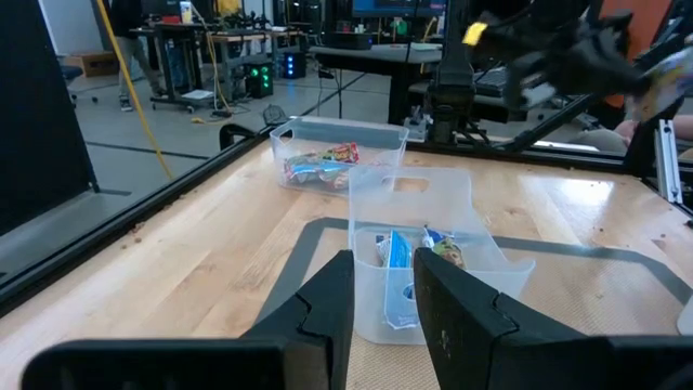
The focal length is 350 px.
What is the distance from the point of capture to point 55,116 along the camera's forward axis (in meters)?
2.039

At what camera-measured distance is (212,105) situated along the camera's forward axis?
4459 millimetres

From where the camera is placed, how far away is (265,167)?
0.622 meters

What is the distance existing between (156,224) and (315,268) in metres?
0.216

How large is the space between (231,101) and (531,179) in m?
4.435

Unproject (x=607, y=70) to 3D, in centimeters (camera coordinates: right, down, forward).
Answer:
(26.4, -13.1, 35.4)

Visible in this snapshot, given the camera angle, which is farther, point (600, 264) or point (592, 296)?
point (600, 264)

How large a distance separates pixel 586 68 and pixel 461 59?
12.16 inches

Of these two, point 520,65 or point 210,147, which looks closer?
point 520,65

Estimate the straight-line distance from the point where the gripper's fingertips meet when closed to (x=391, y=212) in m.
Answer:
0.336

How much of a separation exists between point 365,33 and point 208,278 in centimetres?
114.9

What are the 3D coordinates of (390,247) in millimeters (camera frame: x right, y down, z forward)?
(42, 50, 365)

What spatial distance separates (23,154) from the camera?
1.897 metres

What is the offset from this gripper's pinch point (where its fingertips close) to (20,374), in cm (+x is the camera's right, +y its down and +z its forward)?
(-24.5, 10.6, 13.9)

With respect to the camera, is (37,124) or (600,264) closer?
(600,264)

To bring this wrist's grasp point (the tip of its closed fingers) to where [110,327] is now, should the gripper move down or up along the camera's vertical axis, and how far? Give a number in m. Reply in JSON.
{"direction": "down", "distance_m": 0.088}

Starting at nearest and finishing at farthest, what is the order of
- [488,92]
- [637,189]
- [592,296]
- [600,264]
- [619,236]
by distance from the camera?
1. [592,296]
2. [600,264]
3. [619,236]
4. [637,189]
5. [488,92]

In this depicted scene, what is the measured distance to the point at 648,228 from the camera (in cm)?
48.2

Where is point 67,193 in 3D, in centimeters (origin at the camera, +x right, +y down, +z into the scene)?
(-178.0, -3.5, 218.9)

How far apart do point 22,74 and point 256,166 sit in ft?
6.818

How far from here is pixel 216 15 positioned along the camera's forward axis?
12.948 feet

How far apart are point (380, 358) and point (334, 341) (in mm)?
239

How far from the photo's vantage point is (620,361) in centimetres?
3.6

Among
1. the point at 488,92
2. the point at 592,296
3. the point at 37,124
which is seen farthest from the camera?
the point at 37,124

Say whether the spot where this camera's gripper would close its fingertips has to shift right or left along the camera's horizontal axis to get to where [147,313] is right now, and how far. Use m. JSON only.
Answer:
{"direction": "left", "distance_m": 0.187}

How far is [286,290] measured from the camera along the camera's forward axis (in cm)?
34.0

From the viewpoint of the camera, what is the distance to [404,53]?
1179mm
